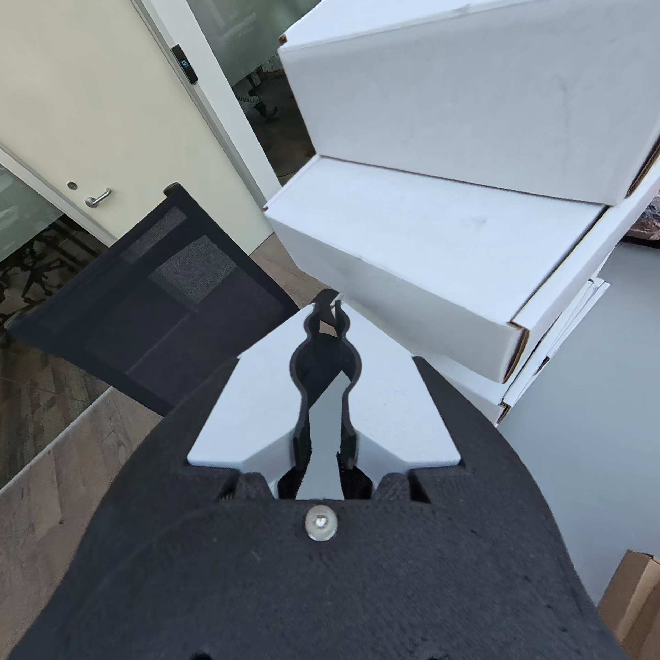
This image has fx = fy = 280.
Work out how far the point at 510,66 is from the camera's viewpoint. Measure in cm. ~8.0 centimeters.
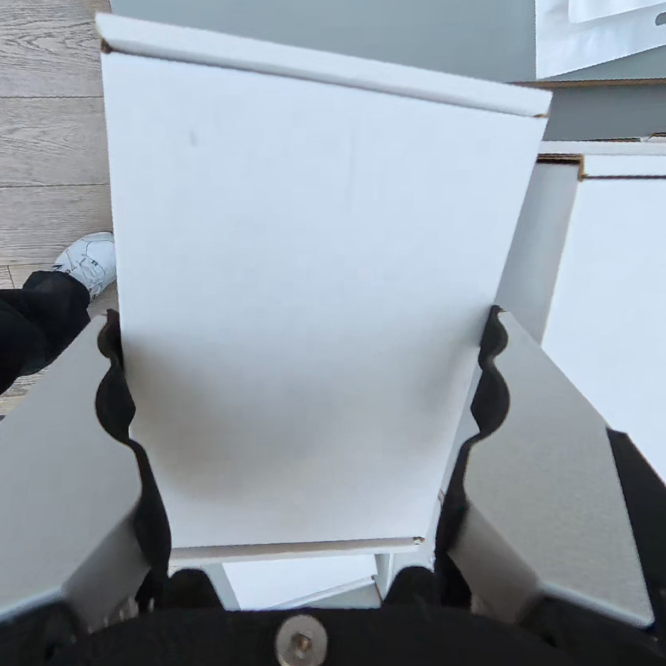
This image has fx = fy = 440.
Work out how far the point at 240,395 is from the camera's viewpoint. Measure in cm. ~12.5 centimeters.
